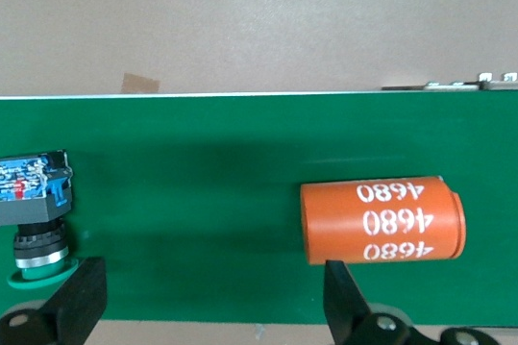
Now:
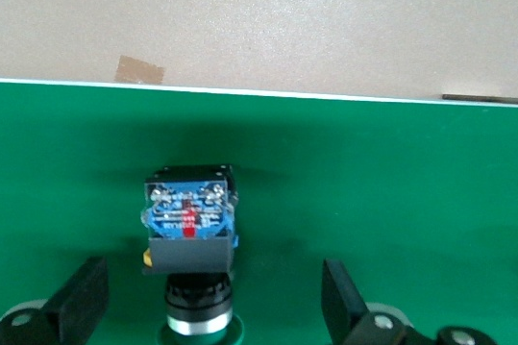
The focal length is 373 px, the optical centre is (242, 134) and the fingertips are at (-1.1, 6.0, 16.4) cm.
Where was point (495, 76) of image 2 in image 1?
[423, 69]
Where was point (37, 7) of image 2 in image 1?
[58, 40]
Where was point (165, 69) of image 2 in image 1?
[160, 82]
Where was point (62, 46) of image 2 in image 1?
[79, 69]
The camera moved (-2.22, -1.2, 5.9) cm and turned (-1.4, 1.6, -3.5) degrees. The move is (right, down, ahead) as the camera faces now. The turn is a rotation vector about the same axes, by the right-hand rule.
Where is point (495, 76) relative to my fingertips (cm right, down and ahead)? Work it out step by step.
In image 1: (423, 69)
Lens distortion: small
Corrected for the turn = (423, 69) rotated by (1.4, -1.6, 3.5) degrees = (415, 71)
Shift in x = 415 − 495 = -80 px
Pixels from centre = 415 − 242 = 173 px
Depth = (focal length × move right − pixels from centre × move ahead) / shift = (373 × (-2.22) − 173 × 5.9) / (-80) = (-828.06 − 1020.7) / (-80) = -1848.76 / (-80) = 23.1 cm
Right of the camera = (x − centre x) × depth / focal length = (495 − 242) × 23.1 / 373 = 15.7 cm
Down from the camera = (y − centre y) × depth / focal length = (76 − 134) × 23.1 / 373 = -3.6 cm
From the fingertips = (right, down, depth) − fingertips = (15.7, -3.6, 23.1) − (-1.1, 6.0, 16.4) = (16.8, -9.6, 6.7) cm
Is that point where the fingertips would close? no
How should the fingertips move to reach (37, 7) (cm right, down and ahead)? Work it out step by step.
In image 1: (58, 40)
Lens distortion: small, but the shift is too small to rely on once the turn is undone
Depth by eye ≈ 22.9 cm
Right of the camera ≈ -12.8 cm
Down from the camera ≈ -7.9 cm
From the fingertips = (right, down, depth) − fingertips = (-12.8, -7.9, 22.9) − (-1.1, 6.0, 16.4) = (-11.7, -13.9, 6.5) cm
Is that point where the fingertips would close? no
